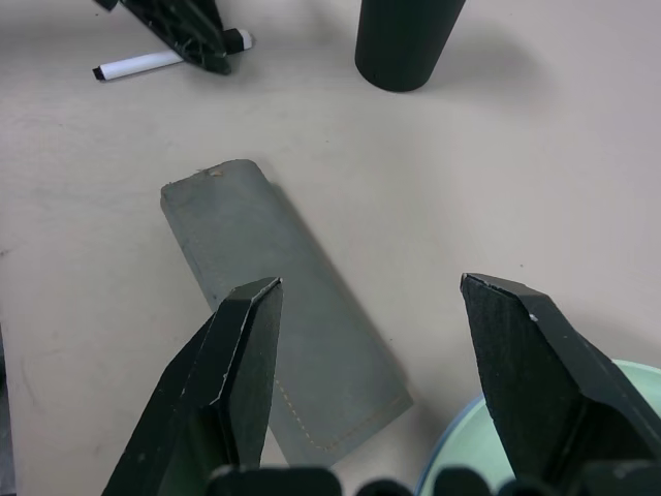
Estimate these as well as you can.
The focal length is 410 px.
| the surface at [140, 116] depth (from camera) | 25.1 centimeters. |
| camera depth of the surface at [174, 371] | 6.7 centimeters. |
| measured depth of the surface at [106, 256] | 20.9 centimeters. |
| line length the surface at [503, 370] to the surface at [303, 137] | 20.4 centimeters. |
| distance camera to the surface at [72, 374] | 17.9 centimeters. |
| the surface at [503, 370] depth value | 8.0 centimeters. |
